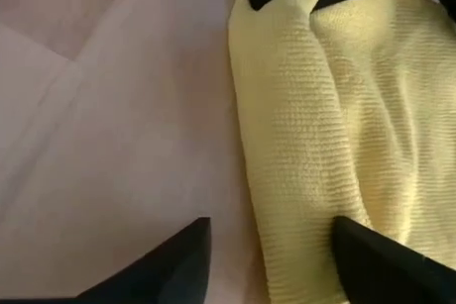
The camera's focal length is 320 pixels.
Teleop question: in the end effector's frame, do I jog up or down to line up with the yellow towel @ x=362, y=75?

Up.

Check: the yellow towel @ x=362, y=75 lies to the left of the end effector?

No.

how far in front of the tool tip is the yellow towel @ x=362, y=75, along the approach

1.7in.

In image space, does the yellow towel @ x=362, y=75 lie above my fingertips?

Yes.

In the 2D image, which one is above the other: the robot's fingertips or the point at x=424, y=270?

The robot's fingertips.

